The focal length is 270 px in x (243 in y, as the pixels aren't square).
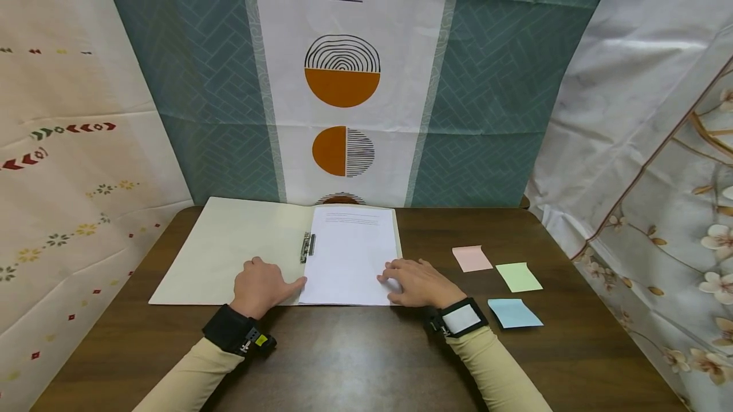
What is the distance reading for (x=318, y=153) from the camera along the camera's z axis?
665 mm

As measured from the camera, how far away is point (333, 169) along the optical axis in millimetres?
693

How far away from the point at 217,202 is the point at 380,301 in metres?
0.512

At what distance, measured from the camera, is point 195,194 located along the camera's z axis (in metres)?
0.736

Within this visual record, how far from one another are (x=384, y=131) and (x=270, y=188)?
13.56 inches

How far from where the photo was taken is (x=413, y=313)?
539 mm

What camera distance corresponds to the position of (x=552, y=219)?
0.739 m

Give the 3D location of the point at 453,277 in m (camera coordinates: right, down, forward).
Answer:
(0.188, 0.177, 0.612)

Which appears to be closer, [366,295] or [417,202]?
[366,295]

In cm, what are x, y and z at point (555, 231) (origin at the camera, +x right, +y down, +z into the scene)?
(49.4, 7.4, 72.2)

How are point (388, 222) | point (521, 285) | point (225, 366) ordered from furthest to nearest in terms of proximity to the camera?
point (388, 222) > point (521, 285) > point (225, 366)

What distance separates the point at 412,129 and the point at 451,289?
1.302ft

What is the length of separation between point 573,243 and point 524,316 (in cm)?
28.6

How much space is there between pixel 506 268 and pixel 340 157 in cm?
49.6

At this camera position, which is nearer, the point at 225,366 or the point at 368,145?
the point at 225,366

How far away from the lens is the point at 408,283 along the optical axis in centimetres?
50.4

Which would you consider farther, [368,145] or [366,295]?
[368,145]

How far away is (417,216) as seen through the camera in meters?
0.766

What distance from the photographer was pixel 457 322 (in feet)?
1.393

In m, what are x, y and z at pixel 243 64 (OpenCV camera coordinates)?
(-0.245, -0.304, 0.521)

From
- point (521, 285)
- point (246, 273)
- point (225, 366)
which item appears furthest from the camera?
point (521, 285)

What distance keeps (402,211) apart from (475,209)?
0.714ft

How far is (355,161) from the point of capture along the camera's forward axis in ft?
2.249
